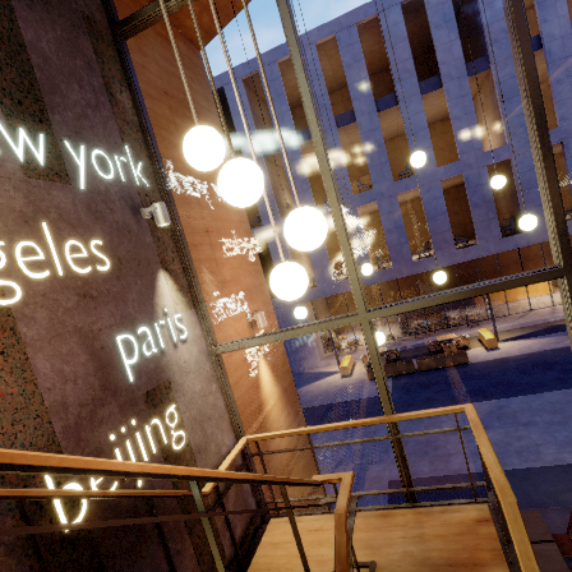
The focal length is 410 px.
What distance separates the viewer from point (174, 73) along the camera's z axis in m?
6.47

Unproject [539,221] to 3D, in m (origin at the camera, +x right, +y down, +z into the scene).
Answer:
(11.38, -2.80, 19.25)

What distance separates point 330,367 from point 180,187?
57.8 feet

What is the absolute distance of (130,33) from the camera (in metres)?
5.09

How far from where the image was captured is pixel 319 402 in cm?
1676

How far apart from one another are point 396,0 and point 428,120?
7193mm

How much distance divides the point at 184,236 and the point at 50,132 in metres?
1.95

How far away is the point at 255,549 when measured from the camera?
458 centimetres

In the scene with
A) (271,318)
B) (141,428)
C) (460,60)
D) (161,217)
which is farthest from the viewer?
(460,60)

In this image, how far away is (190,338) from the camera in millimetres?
4838

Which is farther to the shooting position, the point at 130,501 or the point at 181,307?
the point at 181,307

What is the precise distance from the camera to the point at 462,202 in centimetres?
2636

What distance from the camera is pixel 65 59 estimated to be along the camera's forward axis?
4078 millimetres

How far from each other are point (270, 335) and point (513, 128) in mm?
19006

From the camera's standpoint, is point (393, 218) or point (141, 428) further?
point (393, 218)

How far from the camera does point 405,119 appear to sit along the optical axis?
20.2m

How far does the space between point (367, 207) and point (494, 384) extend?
1218cm

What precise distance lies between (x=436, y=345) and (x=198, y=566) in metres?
17.0

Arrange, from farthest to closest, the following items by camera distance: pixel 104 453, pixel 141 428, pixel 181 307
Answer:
pixel 181 307
pixel 141 428
pixel 104 453

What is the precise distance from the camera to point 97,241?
12.3ft

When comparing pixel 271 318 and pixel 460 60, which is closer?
pixel 271 318

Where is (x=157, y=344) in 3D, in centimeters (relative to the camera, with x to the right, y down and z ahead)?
(-135, 62, 419)

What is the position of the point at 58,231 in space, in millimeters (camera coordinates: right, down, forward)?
(-1884, -435, 3346)
